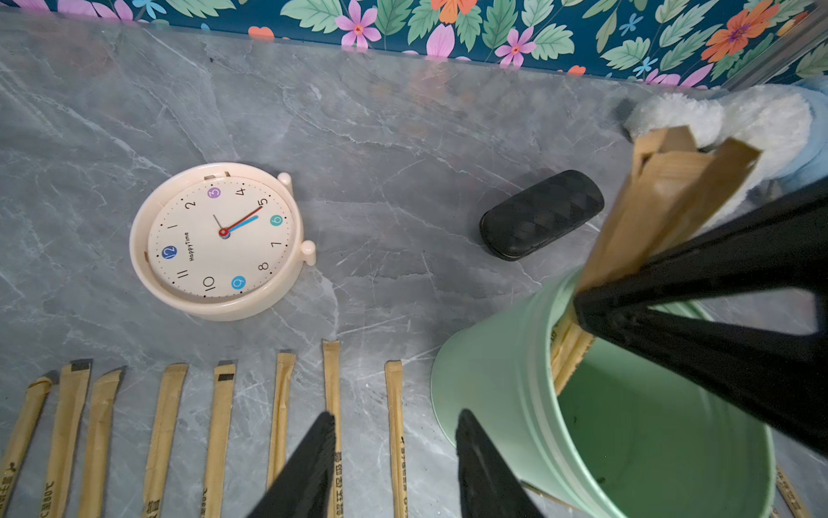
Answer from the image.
[INFO] left or right from the fingertips to the black case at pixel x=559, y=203: right
[INFO] fingertips → the clock: 209 mm
[INFO] range to the black case: 308 mm
